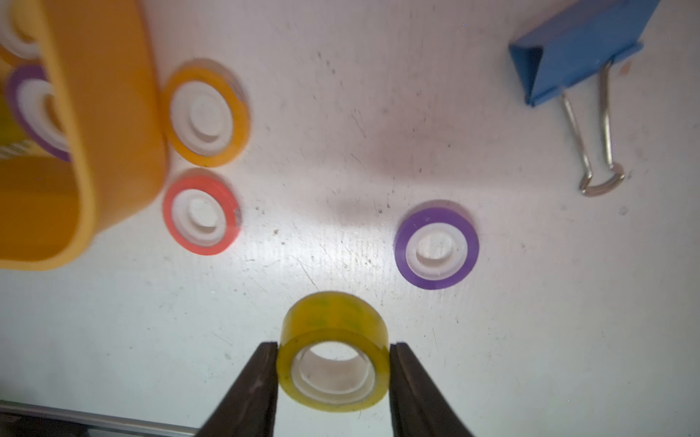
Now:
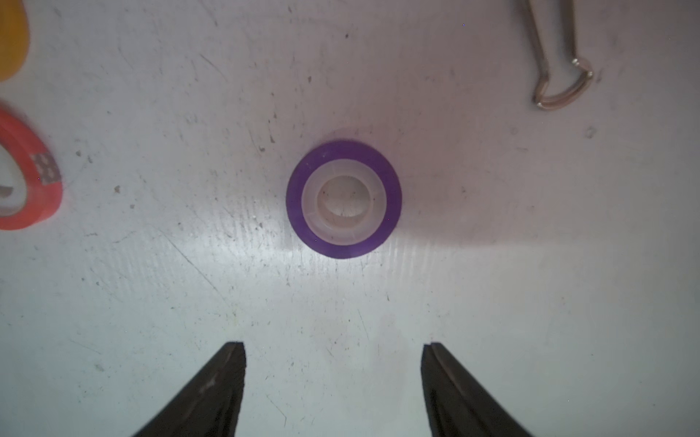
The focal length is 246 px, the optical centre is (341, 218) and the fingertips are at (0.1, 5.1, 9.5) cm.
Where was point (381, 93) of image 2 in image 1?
[469, 179]
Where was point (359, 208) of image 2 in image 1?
[443, 253]
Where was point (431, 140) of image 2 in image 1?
[502, 211]
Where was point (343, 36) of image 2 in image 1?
[446, 146]
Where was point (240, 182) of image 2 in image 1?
[361, 231]
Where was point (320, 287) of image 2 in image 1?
[405, 309]
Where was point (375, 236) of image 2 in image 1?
[455, 275]
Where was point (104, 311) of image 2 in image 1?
[243, 314]
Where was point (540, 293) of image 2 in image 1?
[582, 327]
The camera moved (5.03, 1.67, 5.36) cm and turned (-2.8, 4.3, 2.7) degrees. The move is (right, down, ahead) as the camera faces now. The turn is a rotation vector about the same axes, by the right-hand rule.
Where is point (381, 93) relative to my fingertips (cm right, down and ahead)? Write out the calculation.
In image 1: (469, 179)
Lens distortion: small
With the camera's turn undone = (469, 179) rotated by (2.8, -4.3, -2.7) degrees = (445, 163)
Parallax in y = 163 - 93 = 70 px
Pixels from centre = 163 - 218 = -55 px
Depth = (focal length · move down - pixels from centre · move ahead) / parallax = (246 · 1.67 - (-55) · 5.36) / 70 = (410.82 - (-294.8)) / 70 = 705.62 / 70 = 10.1 cm
Right of the camera ≈ 1.7 cm
Down from the camera ≈ -4.8 cm
Offset = (right, down, depth) - fingertips = (1.7, -4.8, 10.1) - (0.1, 5.1, 9.5) = (1.6, -9.9, 0.6) cm
Between the fingers? no
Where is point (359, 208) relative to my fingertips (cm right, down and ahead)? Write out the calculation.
In image 1: (443, 253)
Lens distortion: small
With the camera's turn undone = (443, 253) rotated by (2.8, -4.3, -2.7) degrees = (423, 236)
Parallax in x = 423 - 359 = 64 px
Pixels from centre = 423 - 341 = 82 px
Depth = (focal length · move right - pixels from centre · move ahead) / parallax = (246 · 5.03 - 82 · 5.36) / 64 = (1237.38 - 439.52) / 64 = 797.86 / 64 = 12.5 cm
Right of the camera = (x - centre x) · depth / focal length = (359 - 341) · 12.5 / 246 = 0.9 cm
Down from the camera = (y - centre y) · depth / focal length = (208 - 218) · 12.5 / 246 = -0.5 cm
Offset = (right, down, depth) - fingertips = (0.9, -0.5, 12.5) - (0.1, 5.1, 9.5) = (0.8, -5.6, 3.0) cm
Between the fingers? no
